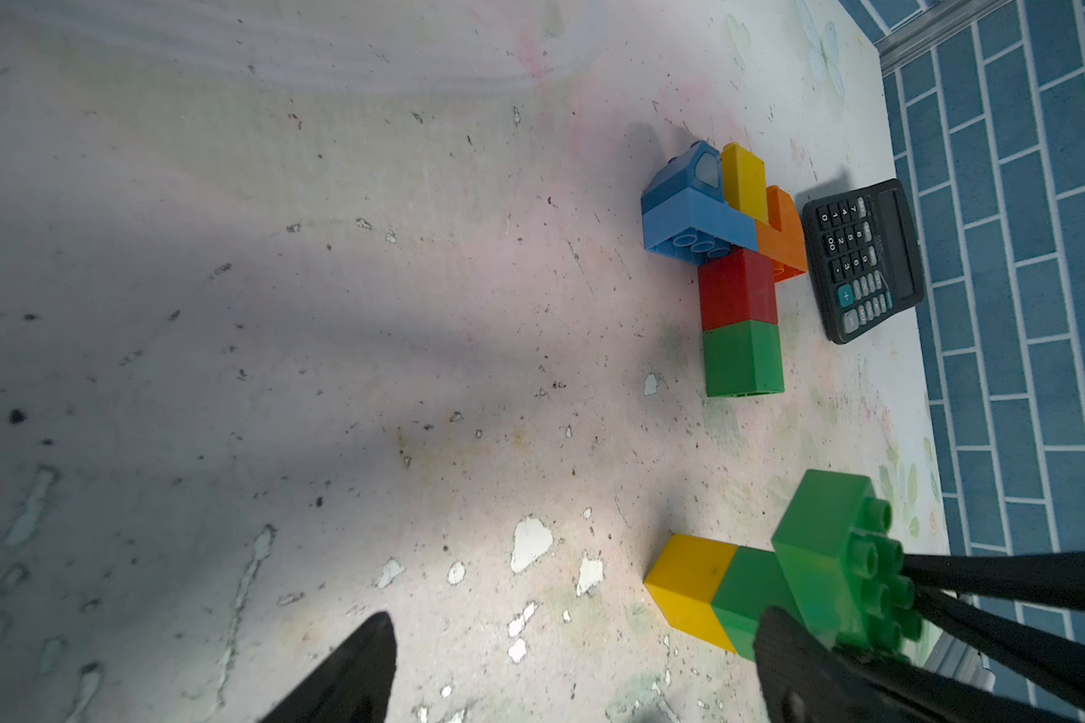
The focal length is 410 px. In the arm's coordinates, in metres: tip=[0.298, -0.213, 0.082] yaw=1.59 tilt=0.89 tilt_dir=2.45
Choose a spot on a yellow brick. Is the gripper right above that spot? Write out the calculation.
Yellow brick: at (685, 575)
Going straight down, the gripper lands at: (455, 557)
Gap right in the image ≈ 0.099 m
Gap up in the image ≈ -0.017 m
Image right, in the arm's axes = (cos(yaw), sin(yaw)) = (cos(1.59), sin(1.59)) = (-0.019, 1.000)
Image up, in the arm's axes = (-sin(yaw), cos(yaw)) = (-1.000, -0.019)
Move = gap right · image right + gap up · image up = 0.099 · (-0.019, 1.000) + (-0.017) · (-1.000, -0.019) = (0.015, 0.099) m
New position = tip + move = (0.298, -0.213) + (0.015, 0.099) = (0.313, -0.114) m
Distance to move = √(0.015² + 0.099²) = 0.100 m
Lined up (within 0.02 m)? 0.100 ≥ 0.02, so no
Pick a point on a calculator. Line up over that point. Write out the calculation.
Calculator: at (857, 225)
Going straight down, the gripper lands at: (455, 557)
Gap right in the image ≈ 0.354 m
Gap up in the image ≈ 0.225 m
Image right, in the arm's axes = (cos(yaw), sin(yaw)) = (cos(1.59), sin(1.59)) = (-0.019, 1.000)
Image up, in the arm's axes = (-sin(yaw), cos(yaw)) = (-1.000, -0.019)
Move = gap right · image right + gap up · image up = 0.354 · (-0.019, 1.000) + 0.225 · (-1.000, -0.019) = (-0.232, 0.350) m
New position = tip + move = (0.298, -0.213) + (-0.232, 0.350) = (0.066, 0.137) m
Distance to move = √((-0.232)² + 0.350²) = 0.420 m
Lined up already (within 0.02 m)? 0.420 ≥ 0.02, so no
